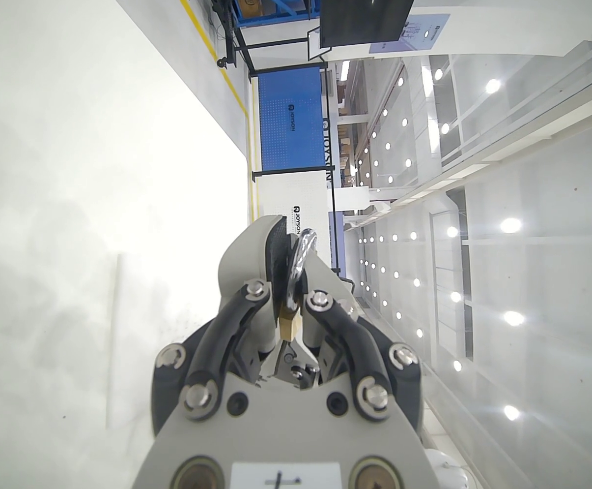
Where along the depth axis is the point at (463,231), counting from the camera, in metres? Answer in JSON.
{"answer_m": 4.7}
Looking at this photo, what's the depth of the point at (186,249), in metres? Answer in JSON.
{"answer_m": 0.4}
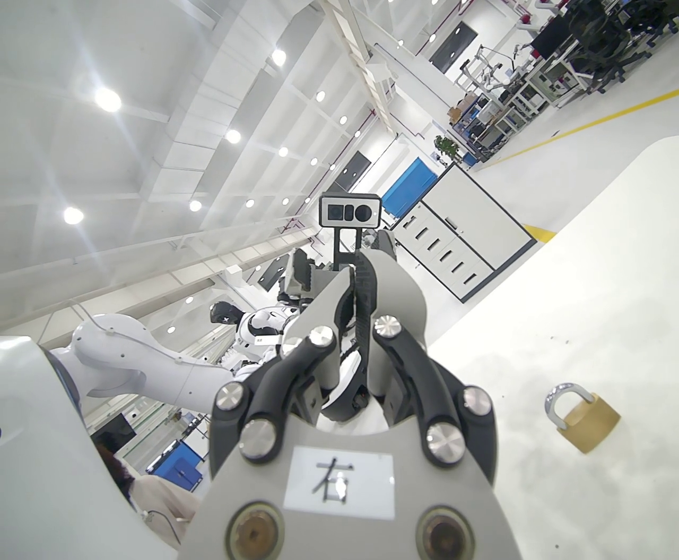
Where along the depth axis is the point at (604,83), counting from the camera, in metres? Answer in JSON.
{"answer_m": 3.2}
Looking at this photo, what's the depth of the padlock at (584,418), in metres? Answer in JSON.
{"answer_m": 0.2}
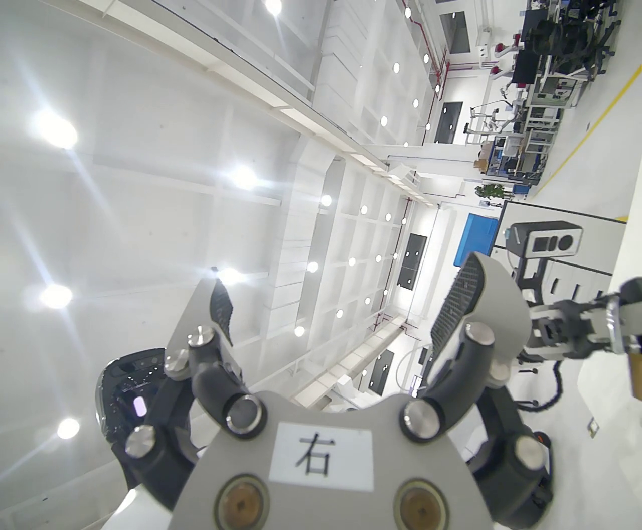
Where along the depth axis is the point at (120,106), counting from the camera, in metres? Answer in JSON.
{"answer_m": 2.3}
Looking at this photo, what's the depth of the point at (159,102), in metres? Answer in JSON.
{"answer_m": 2.5}
